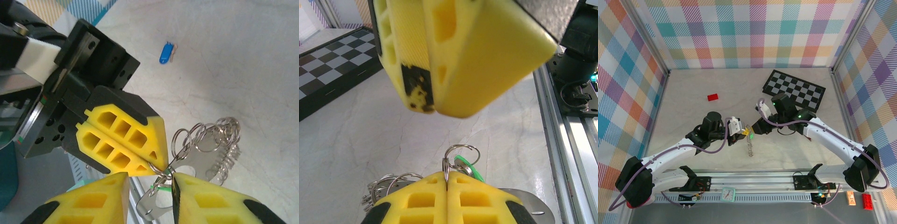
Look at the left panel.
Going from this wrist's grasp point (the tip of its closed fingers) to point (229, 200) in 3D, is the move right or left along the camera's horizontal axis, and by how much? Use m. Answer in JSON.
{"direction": "right", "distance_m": 0.027}

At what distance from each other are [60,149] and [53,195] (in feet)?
0.37

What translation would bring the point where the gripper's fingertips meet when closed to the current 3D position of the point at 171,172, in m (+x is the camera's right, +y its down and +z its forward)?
(0.016, 0.007, 0.035)

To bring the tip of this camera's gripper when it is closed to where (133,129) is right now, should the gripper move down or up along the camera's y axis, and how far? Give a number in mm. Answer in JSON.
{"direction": "up", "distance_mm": 24}

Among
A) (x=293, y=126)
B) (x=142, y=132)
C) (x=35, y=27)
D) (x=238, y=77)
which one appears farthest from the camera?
(x=238, y=77)

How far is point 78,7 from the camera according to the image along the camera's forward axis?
0.57m

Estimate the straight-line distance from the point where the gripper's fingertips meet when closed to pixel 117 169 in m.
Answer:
0.04

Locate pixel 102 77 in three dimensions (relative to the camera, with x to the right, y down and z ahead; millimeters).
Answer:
(-36, -28, 144)

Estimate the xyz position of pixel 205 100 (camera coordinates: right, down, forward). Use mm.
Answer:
(98, -21, 310)

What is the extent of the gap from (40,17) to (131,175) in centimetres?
61.3

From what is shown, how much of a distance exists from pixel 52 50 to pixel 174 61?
285 mm

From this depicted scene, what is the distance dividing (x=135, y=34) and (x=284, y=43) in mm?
315

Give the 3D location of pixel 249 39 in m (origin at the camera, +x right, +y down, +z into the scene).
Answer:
(0.167, -0.122, 0.300)

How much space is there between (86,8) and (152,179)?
560 mm

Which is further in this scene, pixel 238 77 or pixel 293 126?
pixel 238 77

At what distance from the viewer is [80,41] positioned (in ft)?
0.40

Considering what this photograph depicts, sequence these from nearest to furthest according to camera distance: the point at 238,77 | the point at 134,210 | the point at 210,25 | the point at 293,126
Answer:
1. the point at 293,126
2. the point at 238,77
3. the point at 134,210
4. the point at 210,25

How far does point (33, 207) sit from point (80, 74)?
20.23 inches

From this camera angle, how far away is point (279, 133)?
0.24 meters

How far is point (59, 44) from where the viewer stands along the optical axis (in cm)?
14.4

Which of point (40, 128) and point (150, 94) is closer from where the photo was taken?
point (40, 128)

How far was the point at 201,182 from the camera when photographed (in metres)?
0.08

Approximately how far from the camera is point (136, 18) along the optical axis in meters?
0.48

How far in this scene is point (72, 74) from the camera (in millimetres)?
121

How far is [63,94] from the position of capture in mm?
122

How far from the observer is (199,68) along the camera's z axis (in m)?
0.33

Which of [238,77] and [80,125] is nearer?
[80,125]
